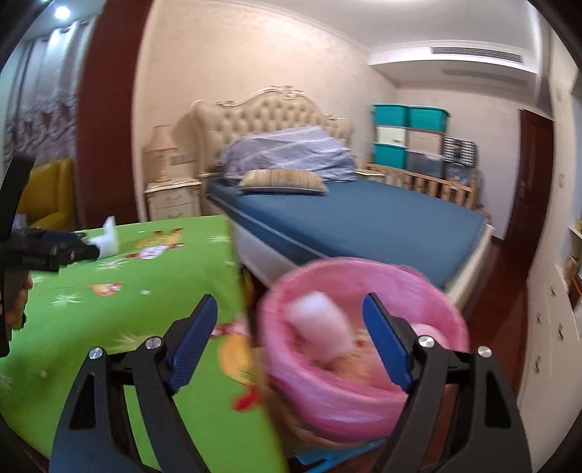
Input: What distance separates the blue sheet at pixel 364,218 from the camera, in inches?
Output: 39
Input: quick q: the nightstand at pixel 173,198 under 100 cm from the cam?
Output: nope
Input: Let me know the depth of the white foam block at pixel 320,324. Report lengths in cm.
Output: 24
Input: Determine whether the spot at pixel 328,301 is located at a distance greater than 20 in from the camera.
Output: nope
